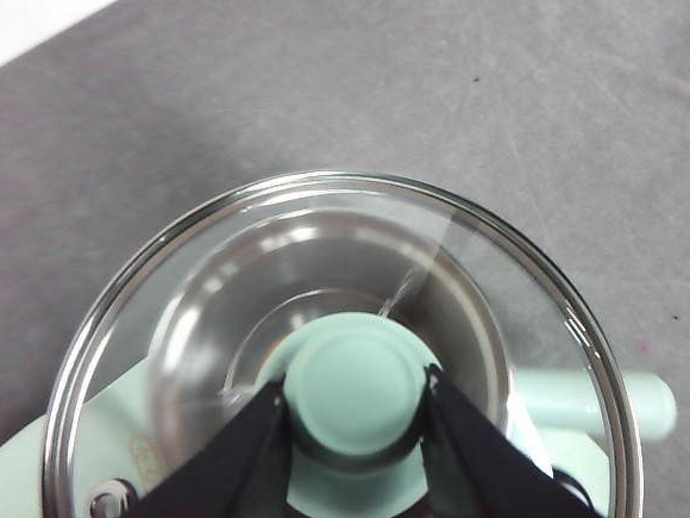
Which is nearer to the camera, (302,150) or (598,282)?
(598,282)

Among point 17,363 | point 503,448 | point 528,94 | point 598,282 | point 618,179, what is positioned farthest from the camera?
point 528,94

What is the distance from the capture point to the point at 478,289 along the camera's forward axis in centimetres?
17.4

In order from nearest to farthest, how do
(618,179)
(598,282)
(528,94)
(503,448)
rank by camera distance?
1. (503,448)
2. (598,282)
3. (618,179)
4. (528,94)

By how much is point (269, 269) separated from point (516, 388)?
122 mm

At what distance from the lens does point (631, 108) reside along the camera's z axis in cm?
46.8

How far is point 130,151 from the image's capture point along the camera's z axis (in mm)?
436

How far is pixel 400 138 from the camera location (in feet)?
1.468

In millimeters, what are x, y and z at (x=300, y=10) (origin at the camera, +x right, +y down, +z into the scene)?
(-41, -230, 501)

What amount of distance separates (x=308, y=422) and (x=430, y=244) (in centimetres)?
9.4

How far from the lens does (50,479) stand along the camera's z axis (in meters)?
0.141

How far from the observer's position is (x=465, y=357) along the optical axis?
17.3 centimetres

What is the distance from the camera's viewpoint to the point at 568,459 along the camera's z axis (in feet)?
0.762

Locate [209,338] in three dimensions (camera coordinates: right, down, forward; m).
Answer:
(-0.042, 0.025, 0.170)

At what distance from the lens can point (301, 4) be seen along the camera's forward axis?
504 millimetres

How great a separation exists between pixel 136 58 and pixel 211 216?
14.63 inches

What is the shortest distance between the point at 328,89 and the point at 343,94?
13mm

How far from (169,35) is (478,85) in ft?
0.910

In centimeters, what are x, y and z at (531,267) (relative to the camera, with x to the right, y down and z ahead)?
(5.7, 0.3, 16.5)

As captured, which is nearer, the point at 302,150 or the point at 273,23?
the point at 302,150

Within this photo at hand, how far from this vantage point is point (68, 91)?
18.01 inches

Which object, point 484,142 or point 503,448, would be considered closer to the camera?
point 503,448

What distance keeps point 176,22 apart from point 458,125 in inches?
10.61
